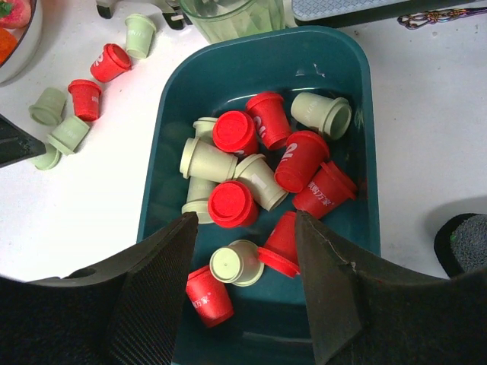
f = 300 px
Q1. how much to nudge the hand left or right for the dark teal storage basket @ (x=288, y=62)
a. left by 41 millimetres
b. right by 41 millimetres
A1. b

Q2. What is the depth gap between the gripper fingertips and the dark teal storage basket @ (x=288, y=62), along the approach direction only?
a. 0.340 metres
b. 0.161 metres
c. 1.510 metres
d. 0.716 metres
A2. b

